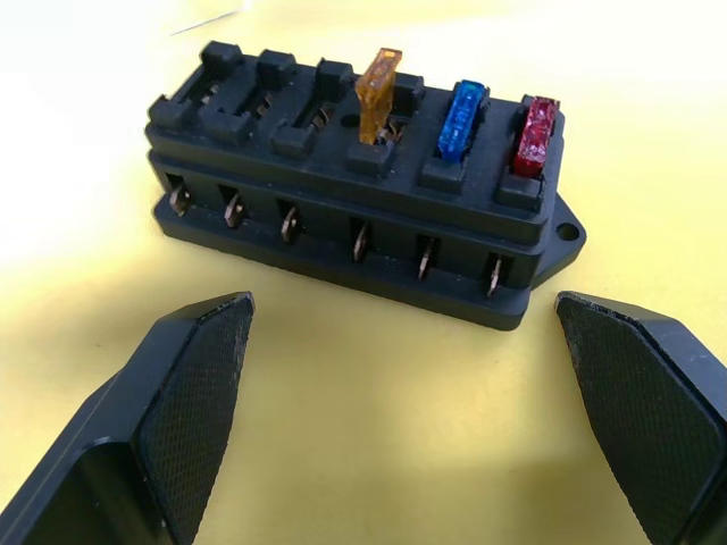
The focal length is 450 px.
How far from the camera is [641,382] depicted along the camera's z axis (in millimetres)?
71

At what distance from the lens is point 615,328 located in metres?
0.078

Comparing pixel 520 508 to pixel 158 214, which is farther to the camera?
pixel 158 214

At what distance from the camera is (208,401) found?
0.075m

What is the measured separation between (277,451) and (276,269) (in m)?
0.045

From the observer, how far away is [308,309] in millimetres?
109

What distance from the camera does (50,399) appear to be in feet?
0.321

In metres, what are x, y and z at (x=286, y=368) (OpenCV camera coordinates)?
(-0.017, 0.023, 0.101)

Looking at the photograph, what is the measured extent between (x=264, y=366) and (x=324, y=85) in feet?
0.218

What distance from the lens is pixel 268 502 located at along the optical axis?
85 millimetres

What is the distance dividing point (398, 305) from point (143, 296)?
0.064 metres

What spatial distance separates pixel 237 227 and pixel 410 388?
5.8 centimetres

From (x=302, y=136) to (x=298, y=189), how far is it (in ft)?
0.037

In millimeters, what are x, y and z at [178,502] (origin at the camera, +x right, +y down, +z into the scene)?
(-27, 34, 64)

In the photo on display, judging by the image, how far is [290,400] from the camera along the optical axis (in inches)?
3.78

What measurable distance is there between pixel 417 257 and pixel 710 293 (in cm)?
7.2

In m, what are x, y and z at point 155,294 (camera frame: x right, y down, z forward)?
(-0.053, 0.007, 0.114)

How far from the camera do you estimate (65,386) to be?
0.325 ft

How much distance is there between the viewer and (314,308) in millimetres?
109
